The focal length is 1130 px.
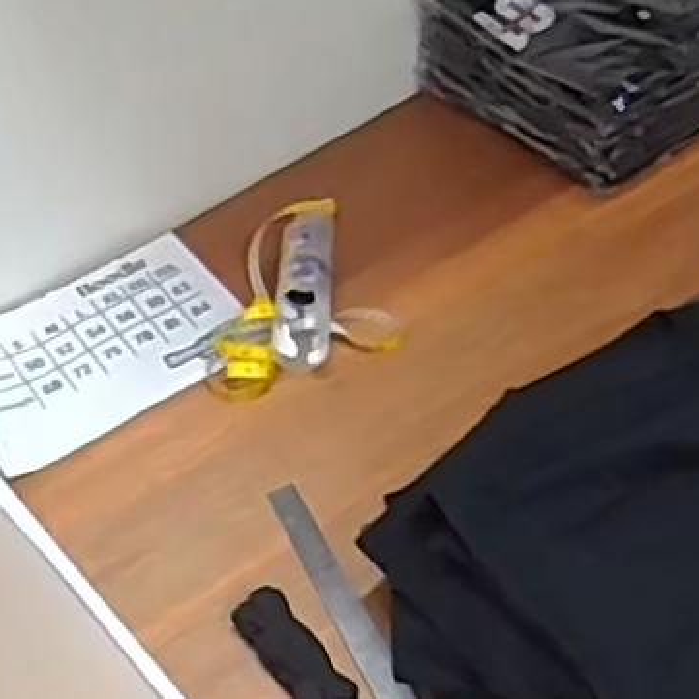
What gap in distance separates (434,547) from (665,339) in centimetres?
26.9

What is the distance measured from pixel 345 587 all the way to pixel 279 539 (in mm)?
79

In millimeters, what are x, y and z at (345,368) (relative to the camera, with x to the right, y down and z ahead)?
(-4, 21, 1110)

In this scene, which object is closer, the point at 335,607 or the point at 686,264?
the point at 335,607

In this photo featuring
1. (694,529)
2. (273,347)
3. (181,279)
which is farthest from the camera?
(181,279)

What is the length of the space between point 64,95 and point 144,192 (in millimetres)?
126

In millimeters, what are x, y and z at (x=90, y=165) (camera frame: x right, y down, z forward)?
(-270, -186, 1202)

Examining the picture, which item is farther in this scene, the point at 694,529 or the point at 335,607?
the point at 335,607

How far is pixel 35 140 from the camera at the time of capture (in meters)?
1.177

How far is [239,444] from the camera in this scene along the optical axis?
106.1 cm

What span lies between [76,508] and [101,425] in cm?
9.6

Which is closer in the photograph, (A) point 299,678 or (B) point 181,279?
(A) point 299,678

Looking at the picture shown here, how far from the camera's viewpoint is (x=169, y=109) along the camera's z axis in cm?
121.2

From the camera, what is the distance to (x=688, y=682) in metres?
0.730

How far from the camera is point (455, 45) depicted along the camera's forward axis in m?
1.336

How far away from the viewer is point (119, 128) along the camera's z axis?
1199 mm

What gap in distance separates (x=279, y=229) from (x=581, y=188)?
33.2cm

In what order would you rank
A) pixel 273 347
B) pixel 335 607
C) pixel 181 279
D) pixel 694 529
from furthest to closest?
pixel 181 279, pixel 273 347, pixel 335 607, pixel 694 529

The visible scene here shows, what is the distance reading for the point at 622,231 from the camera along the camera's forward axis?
1.233m

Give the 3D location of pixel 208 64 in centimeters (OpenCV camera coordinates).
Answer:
(-14.8, -29.1, 122.6)

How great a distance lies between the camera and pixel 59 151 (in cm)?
118.7

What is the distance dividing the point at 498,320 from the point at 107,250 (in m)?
0.429

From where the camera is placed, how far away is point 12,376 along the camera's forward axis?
3.735ft
